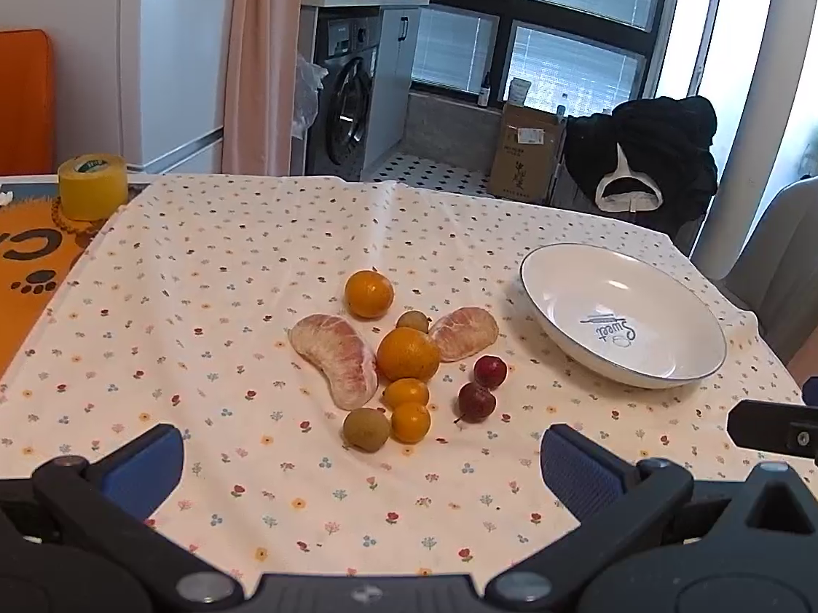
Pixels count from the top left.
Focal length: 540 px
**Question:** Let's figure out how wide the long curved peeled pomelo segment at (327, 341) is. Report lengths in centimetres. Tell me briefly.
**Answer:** Somewhere near 3.5 centimetres.

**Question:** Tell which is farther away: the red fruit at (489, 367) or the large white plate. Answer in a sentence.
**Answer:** I think the large white plate.

